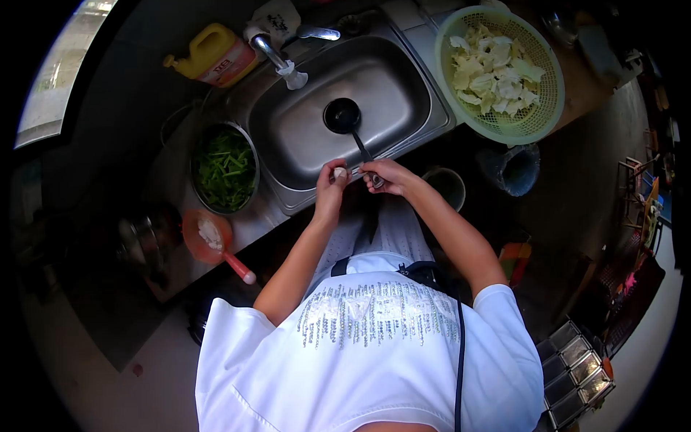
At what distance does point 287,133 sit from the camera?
674 millimetres

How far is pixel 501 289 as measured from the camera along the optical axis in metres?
0.27

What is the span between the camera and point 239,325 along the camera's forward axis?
271 millimetres

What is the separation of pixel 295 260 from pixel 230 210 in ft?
0.99

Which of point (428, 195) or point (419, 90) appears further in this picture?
point (419, 90)

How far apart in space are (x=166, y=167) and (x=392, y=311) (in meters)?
0.81

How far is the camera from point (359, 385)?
0.544 ft

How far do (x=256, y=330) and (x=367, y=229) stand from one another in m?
0.50

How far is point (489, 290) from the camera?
0.915 ft

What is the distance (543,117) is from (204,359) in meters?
0.82

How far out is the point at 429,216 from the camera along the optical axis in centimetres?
38.7

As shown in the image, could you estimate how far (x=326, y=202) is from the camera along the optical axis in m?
0.41

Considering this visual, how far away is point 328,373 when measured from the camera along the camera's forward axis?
17.6 cm

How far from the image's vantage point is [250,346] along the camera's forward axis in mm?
228

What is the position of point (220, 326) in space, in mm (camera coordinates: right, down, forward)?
(-177, 156, 252)

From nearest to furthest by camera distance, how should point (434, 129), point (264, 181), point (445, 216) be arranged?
point (445, 216)
point (434, 129)
point (264, 181)

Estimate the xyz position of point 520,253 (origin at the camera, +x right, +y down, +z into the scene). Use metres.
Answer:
(1.036, 0.223, 1.011)

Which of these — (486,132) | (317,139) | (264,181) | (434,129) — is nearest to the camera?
(486,132)

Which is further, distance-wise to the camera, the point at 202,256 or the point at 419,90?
the point at 202,256

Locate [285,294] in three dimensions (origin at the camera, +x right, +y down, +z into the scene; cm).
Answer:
(-10.7, 13.8, 36.9)

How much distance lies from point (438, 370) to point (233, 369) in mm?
220

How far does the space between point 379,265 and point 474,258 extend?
186 mm

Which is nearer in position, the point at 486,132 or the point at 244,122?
the point at 486,132
